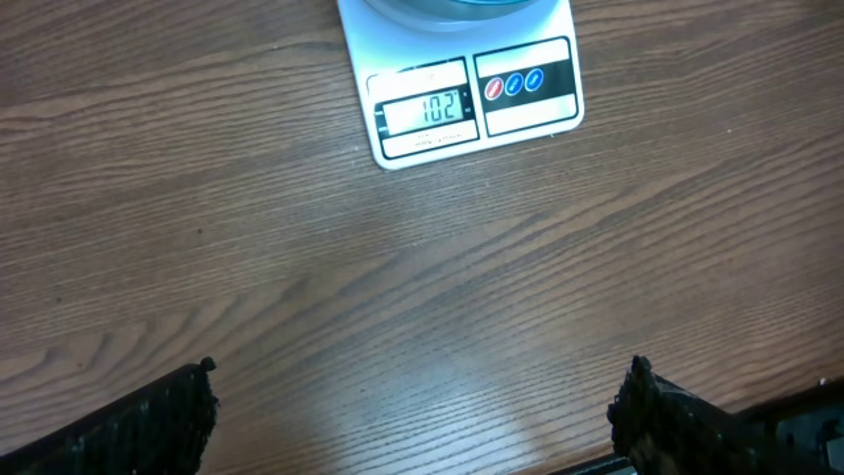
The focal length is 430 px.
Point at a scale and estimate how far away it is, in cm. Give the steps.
Location: (470, 87)
Edges: (358, 87), (575, 38)
Span in the image = √((575 - 358)² + (87 - 38)²) = 222 px
Actual span ≈ 15.2 cm
Depth = focal length × actual span / span in the image = 430 × 15.2 / 222 = 29.4 cm
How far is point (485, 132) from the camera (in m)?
0.298
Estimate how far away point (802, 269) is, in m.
0.347
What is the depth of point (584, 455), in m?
0.345
